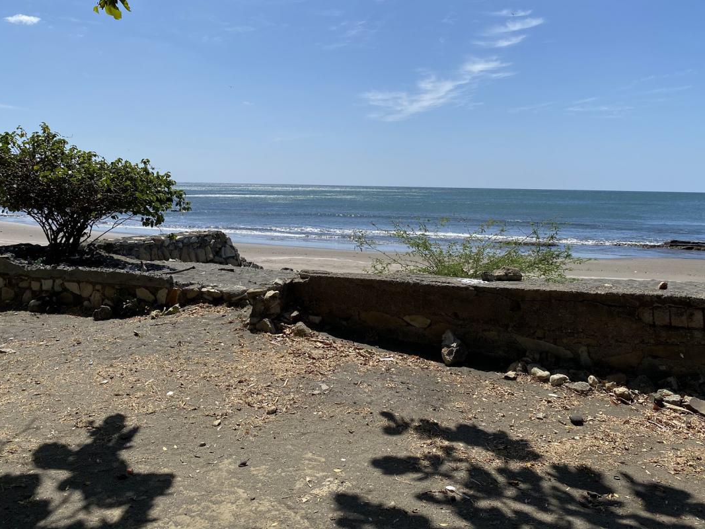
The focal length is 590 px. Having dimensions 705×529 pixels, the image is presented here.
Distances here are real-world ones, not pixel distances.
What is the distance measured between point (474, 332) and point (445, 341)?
0.94ft

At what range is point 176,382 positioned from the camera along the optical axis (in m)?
4.61

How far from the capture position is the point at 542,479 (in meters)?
3.23

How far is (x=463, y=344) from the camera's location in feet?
17.5

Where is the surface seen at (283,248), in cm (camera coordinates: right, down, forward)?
(-264, -60, 2270)

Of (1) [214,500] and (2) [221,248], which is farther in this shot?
(2) [221,248]

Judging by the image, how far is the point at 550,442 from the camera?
376cm

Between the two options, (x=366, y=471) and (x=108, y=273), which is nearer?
(x=366, y=471)

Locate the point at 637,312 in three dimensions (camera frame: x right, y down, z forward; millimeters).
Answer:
(2300, 387, 4772)

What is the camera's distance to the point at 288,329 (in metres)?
5.76

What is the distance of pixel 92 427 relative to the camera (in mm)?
3794

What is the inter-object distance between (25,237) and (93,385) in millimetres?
20814

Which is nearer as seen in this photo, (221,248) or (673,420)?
(673,420)

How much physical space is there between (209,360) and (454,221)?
137 ft

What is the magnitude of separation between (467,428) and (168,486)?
194 cm

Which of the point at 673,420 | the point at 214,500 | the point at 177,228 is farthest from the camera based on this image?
the point at 177,228

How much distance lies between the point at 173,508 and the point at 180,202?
22.5 feet

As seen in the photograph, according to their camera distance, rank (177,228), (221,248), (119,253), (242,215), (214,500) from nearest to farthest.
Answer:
(214,500) → (119,253) → (221,248) → (177,228) → (242,215)

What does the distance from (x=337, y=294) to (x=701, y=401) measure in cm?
325

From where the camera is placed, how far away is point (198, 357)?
202 inches

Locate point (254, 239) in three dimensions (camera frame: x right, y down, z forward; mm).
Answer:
(-4668, -1205, 28018)

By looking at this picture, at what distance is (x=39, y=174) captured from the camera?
772 centimetres

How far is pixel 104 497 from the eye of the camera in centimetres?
293
